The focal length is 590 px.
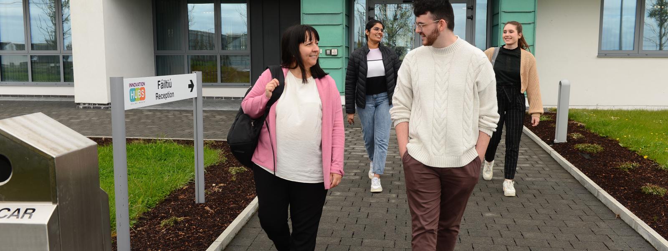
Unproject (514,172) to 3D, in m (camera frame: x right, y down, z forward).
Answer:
(1.87, 0.48, 6.09)

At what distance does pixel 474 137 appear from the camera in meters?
3.17

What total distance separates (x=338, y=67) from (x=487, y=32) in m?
3.71

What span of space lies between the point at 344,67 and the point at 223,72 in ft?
14.0

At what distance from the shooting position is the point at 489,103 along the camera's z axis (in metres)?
3.18

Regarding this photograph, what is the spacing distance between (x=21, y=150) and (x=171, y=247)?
9.86 feet

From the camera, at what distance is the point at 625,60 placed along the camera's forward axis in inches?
545

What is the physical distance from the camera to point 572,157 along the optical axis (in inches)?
312

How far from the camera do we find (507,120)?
19.5ft

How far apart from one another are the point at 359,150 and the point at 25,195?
7.16m

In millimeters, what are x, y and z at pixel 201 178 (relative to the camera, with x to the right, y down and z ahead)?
(-1243, 490, 5500)

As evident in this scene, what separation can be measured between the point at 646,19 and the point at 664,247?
456 inches

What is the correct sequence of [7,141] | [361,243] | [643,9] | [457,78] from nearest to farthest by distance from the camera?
[7,141] < [457,78] < [361,243] < [643,9]

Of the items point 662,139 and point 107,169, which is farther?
point 662,139

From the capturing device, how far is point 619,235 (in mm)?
4750

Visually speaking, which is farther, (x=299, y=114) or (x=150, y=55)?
(x=150, y=55)

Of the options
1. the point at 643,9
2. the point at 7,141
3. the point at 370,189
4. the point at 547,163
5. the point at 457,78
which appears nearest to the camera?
the point at 7,141

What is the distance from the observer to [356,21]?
14.6 m

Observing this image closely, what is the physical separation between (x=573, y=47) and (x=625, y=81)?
1.47m

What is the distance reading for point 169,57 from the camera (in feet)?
54.5

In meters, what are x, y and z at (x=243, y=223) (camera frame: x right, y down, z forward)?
(-0.77, 0.83, 5.00)

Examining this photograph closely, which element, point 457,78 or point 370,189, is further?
point 370,189

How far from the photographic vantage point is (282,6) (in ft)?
51.6
